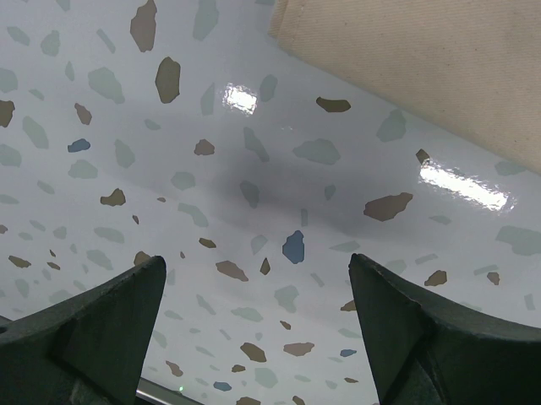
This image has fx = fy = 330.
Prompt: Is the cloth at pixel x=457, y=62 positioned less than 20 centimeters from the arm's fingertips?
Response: yes

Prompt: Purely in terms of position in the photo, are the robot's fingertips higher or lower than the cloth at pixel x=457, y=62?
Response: lower

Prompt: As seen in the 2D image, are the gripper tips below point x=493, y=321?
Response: no

